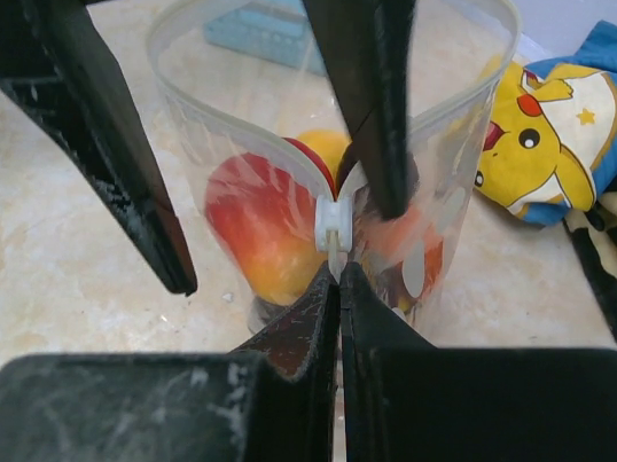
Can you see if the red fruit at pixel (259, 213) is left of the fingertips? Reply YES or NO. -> YES
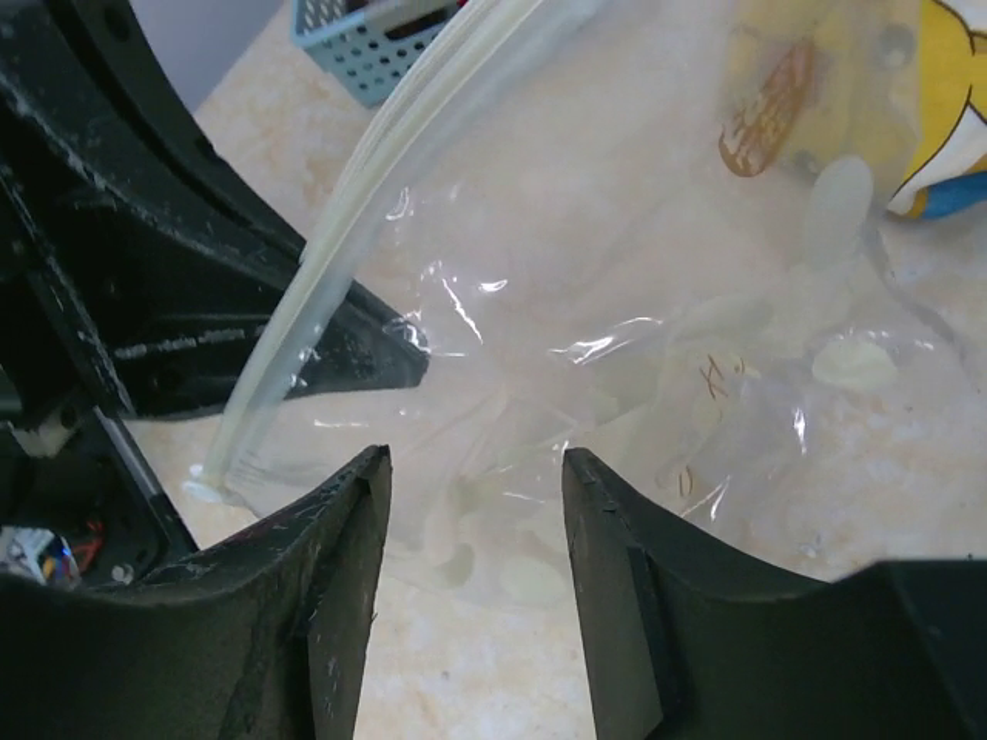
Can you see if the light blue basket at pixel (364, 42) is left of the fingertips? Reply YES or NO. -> YES
